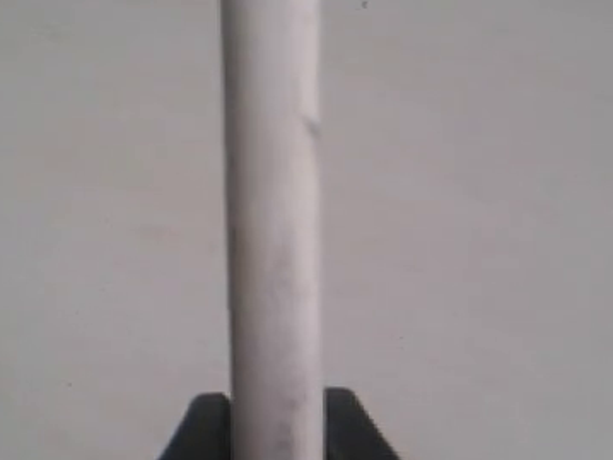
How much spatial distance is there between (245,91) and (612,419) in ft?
0.66

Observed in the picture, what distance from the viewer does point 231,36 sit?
80 mm

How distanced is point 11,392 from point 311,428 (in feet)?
0.56

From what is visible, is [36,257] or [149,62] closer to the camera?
[36,257]

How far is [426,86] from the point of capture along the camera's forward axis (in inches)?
12.83

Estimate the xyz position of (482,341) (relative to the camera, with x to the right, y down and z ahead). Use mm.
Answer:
(53, 33, 258)

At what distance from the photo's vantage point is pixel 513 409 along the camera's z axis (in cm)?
24.5

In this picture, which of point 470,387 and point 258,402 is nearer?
point 258,402

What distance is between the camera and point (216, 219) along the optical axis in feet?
0.91

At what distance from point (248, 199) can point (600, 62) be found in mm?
293

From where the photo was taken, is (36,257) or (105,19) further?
(105,19)

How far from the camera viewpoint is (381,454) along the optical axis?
9.8 centimetres

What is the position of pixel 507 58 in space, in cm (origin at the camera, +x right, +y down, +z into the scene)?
(8.0, -6.8, 33.9)

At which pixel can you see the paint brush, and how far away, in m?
[275,153], 0.081 m

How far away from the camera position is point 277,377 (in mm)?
86

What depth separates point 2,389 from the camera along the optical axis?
0.773ft

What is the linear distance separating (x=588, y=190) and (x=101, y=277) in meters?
0.17

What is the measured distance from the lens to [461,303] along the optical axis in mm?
266
